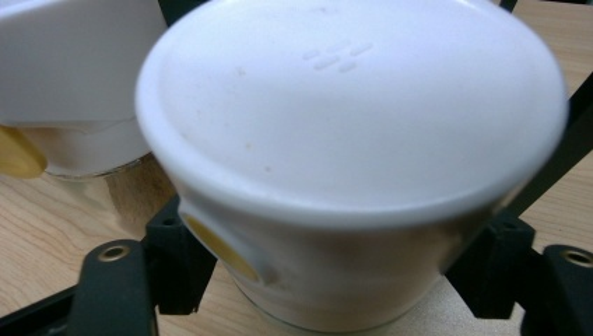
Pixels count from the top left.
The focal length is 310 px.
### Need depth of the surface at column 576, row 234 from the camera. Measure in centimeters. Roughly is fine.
about 11 cm

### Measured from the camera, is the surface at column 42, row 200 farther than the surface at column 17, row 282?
yes

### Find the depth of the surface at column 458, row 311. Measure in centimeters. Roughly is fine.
about 10 cm

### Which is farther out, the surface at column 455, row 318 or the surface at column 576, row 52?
the surface at column 576, row 52

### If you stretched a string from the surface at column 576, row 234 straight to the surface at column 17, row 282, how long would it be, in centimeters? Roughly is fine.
about 20 cm

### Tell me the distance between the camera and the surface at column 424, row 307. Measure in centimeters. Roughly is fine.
about 10 cm

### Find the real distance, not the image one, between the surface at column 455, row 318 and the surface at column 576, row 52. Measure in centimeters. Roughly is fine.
about 16 cm

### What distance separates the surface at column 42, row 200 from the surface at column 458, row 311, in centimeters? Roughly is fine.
about 17 cm

